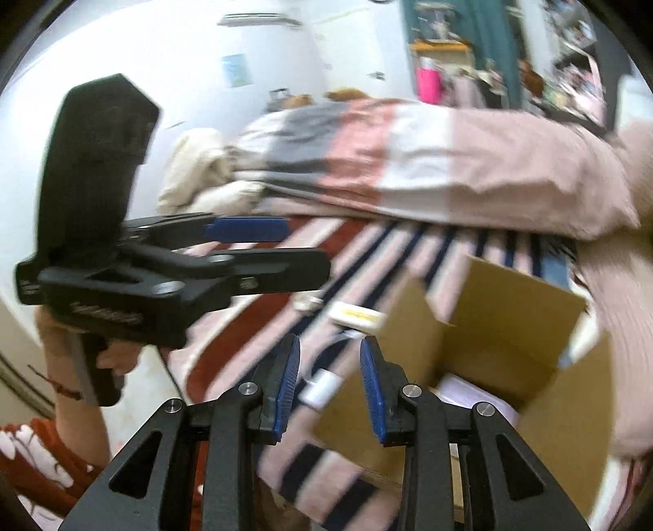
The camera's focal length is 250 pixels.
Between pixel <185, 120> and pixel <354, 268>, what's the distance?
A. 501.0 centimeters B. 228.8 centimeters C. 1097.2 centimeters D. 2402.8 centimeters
B
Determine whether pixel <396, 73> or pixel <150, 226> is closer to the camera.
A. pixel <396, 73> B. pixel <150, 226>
B
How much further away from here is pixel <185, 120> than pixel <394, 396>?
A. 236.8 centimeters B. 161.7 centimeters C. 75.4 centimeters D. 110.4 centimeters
B
